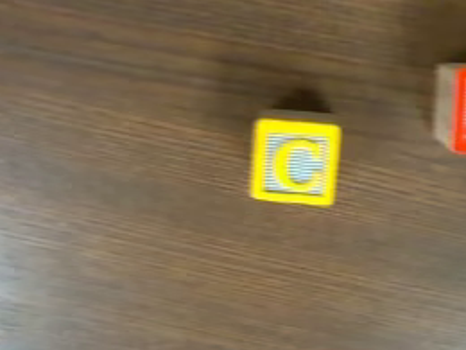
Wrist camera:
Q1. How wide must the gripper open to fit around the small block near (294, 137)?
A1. 3 cm

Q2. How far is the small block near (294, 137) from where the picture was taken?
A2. 21 cm

